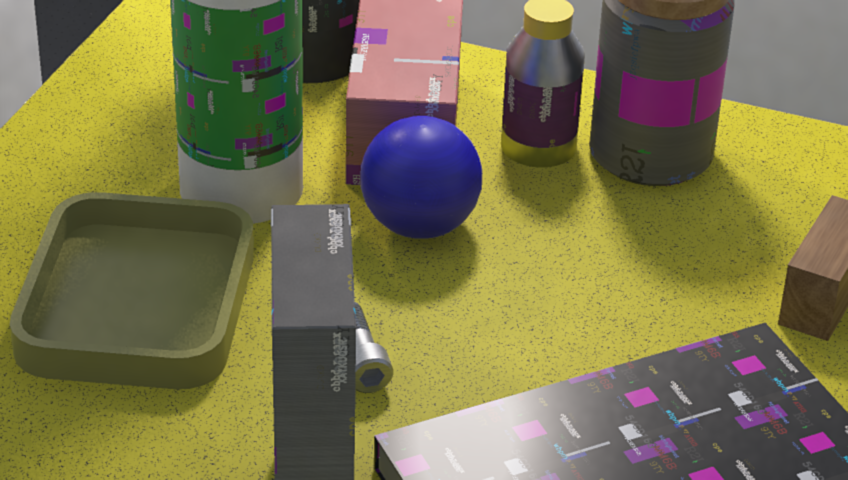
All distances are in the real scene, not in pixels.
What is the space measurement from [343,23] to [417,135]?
0.181 metres

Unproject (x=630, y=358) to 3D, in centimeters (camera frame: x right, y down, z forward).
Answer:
(11.6, 6.6, 115.7)

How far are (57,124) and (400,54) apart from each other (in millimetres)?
228

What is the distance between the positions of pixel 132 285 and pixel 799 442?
1.281ft

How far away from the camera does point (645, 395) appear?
1096 millimetres

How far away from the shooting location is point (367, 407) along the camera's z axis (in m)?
1.118

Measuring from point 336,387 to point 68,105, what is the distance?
1.554 ft

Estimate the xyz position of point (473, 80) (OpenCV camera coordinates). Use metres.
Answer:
(0.033, -0.107, 1.381)

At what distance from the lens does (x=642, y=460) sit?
41.56 inches

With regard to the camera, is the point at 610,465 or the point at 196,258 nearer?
the point at 610,465

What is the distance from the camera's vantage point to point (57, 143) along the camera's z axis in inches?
51.52

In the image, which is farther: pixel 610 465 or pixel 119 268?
pixel 119 268

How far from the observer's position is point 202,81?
1189 mm

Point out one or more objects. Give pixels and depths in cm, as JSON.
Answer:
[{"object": "bottle", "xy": [543, 87], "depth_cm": 126.6}, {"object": "ball", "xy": [421, 177], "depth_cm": 119.1}]

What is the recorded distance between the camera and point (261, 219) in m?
1.247

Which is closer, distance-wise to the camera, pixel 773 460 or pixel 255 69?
pixel 773 460

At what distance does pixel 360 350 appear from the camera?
1118 millimetres

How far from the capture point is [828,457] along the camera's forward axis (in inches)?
41.79
